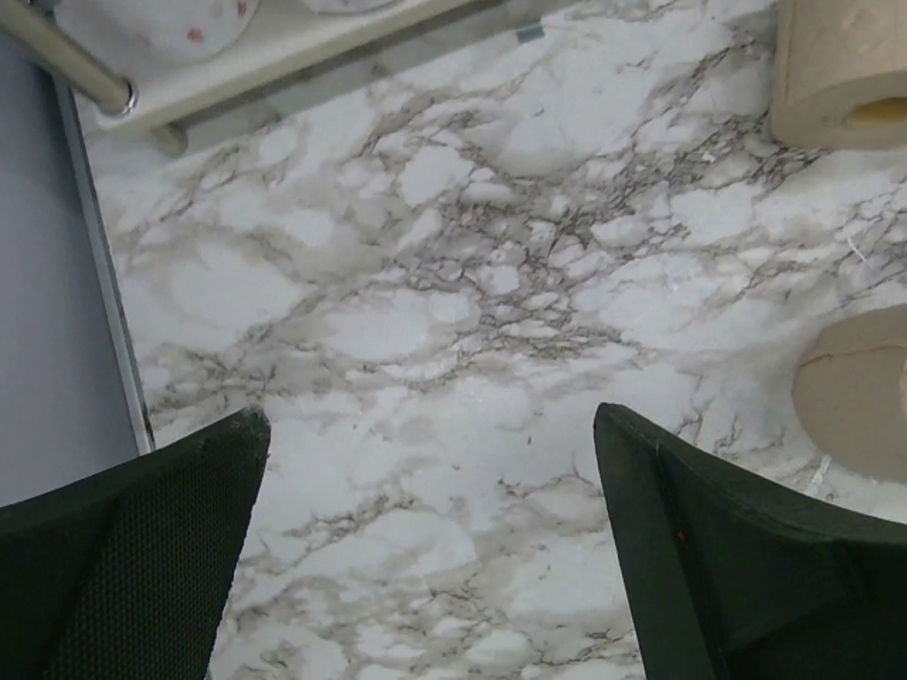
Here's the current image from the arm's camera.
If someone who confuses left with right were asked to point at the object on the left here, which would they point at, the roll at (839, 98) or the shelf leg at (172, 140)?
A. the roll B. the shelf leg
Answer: A
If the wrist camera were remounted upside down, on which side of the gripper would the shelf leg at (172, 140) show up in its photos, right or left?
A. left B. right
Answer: B
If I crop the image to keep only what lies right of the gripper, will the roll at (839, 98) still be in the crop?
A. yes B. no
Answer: A
